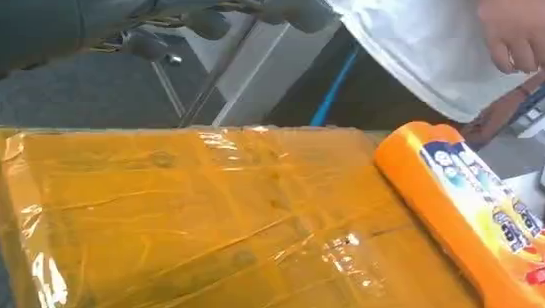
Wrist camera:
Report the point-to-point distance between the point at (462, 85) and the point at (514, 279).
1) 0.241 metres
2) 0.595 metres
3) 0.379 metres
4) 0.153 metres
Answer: 3)
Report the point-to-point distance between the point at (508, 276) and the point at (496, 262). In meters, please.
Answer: 0.015 metres
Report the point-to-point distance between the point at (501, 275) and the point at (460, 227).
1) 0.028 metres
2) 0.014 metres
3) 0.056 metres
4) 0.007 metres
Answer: 3)
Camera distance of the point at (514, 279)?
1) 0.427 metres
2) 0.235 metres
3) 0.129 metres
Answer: 1)
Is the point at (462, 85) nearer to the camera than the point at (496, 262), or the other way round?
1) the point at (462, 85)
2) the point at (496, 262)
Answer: 2)
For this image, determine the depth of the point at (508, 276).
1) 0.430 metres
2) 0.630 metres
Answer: 1)
